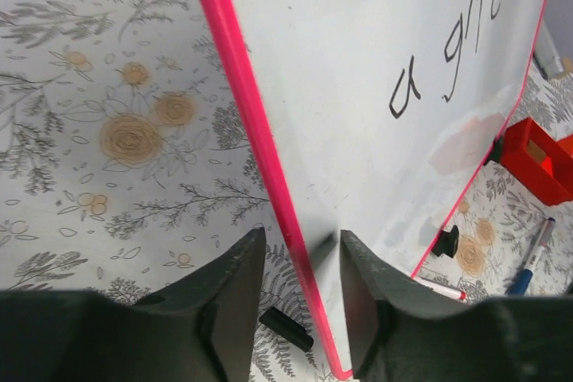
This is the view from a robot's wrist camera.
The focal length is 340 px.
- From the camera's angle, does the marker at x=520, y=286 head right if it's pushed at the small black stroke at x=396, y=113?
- no
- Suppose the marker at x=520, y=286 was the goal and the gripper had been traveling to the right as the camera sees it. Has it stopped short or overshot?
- stopped short
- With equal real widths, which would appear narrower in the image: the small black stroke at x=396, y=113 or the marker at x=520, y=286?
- the marker
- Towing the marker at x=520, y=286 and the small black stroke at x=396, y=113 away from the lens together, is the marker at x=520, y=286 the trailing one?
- no
